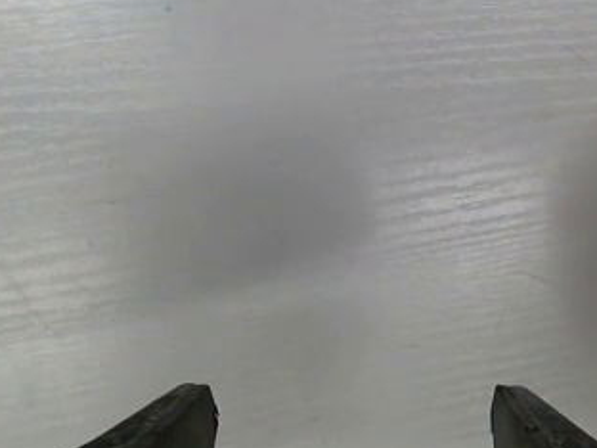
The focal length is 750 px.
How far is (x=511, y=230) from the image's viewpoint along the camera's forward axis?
0.654 feet

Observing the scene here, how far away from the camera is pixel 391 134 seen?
0.618ft

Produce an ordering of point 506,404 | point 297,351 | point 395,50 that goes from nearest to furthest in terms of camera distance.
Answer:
1. point 506,404
2. point 395,50
3. point 297,351

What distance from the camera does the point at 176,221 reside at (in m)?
0.190

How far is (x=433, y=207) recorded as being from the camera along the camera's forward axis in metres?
0.195

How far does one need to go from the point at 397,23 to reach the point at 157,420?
109 millimetres

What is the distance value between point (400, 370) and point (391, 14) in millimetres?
95

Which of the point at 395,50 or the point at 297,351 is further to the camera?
the point at 297,351

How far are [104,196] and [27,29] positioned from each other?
3.9cm

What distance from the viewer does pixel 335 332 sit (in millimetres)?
203

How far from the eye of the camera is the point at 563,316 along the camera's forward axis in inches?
8.23

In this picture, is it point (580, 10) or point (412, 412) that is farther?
point (412, 412)

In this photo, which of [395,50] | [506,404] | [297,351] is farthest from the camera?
[297,351]

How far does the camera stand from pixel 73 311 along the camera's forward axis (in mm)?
194

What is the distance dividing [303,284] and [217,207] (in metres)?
0.030

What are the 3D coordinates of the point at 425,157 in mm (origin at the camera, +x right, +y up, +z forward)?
(32, 17, 191)

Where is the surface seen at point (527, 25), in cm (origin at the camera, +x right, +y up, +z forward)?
(5.6, 4.8, 18.4)

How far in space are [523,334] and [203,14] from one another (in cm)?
12.0

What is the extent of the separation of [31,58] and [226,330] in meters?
0.079

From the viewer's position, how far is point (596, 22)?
185mm

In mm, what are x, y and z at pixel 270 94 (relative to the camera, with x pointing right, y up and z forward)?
(-6, 30, 183)

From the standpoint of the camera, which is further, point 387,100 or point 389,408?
point 389,408

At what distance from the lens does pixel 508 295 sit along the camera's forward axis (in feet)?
0.674
